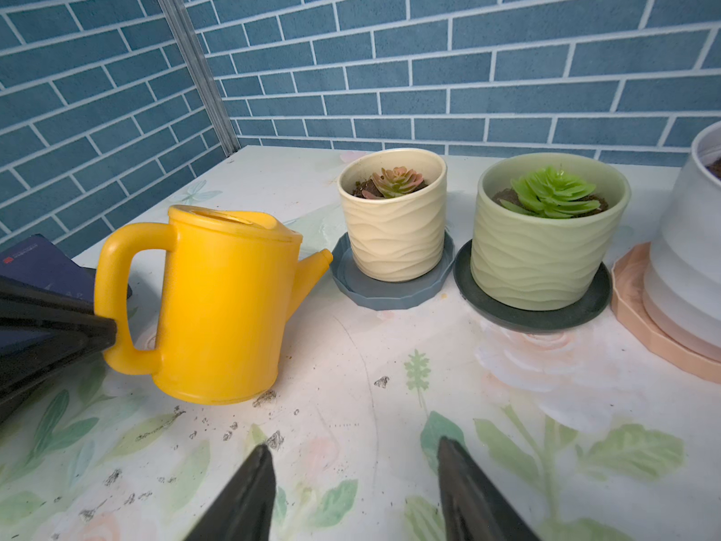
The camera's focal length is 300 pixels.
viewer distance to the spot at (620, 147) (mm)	449
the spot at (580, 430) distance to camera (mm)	212
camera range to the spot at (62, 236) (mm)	558
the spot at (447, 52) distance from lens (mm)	484
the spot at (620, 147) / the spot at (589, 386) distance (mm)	378
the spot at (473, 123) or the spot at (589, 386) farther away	spot at (473, 123)
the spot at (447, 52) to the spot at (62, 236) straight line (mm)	752
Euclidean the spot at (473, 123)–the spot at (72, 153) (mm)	725
